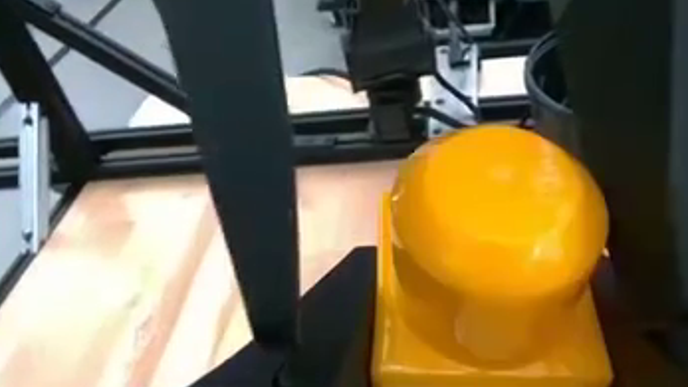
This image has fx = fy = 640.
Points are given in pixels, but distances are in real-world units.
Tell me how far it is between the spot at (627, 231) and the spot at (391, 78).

about 21.9 inches

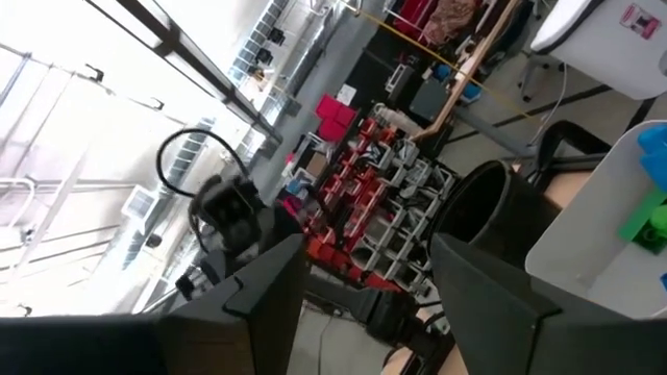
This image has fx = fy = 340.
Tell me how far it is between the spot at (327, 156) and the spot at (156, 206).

about 102.0 inches

